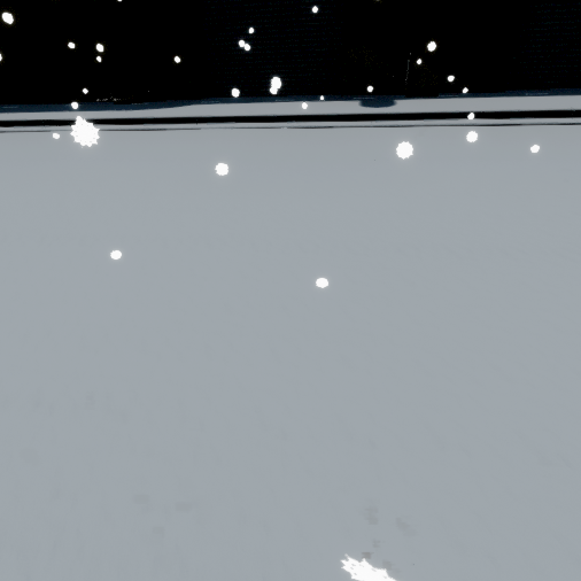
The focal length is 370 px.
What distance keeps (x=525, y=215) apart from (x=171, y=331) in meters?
5.12

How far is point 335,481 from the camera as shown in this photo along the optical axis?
2.41 m

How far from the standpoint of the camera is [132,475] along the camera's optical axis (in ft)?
8.25

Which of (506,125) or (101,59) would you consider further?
(101,59)

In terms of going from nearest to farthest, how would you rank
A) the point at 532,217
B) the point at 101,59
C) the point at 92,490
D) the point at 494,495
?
the point at 494,495 < the point at 92,490 < the point at 532,217 < the point at 101,59

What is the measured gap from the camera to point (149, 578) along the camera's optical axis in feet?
6.70

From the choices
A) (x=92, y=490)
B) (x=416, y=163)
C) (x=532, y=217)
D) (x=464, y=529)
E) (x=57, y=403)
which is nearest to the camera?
(x=464, y=529)

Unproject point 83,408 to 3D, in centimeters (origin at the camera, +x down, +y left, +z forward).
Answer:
(96, 168, 300)

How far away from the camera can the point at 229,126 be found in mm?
10404

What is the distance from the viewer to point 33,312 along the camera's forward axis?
4056mm

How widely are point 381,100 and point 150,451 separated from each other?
11821 millimetres

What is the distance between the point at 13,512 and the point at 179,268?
2873 mm

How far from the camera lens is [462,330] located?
349 cm

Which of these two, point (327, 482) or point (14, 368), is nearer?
point (327, 482)

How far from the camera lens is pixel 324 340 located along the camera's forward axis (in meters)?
3.47

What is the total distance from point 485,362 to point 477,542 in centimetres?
148

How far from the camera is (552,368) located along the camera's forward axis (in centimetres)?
305

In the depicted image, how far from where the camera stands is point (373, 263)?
448 centimetres

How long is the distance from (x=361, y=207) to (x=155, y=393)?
13.6 ft

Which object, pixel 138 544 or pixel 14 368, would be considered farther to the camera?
pixel 14 368

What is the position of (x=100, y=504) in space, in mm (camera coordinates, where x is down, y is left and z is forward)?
(1380, 1221, 2367)

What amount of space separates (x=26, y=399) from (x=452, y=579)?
3364mm

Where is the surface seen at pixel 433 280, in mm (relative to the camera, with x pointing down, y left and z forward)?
(-110, -1624, 4140)
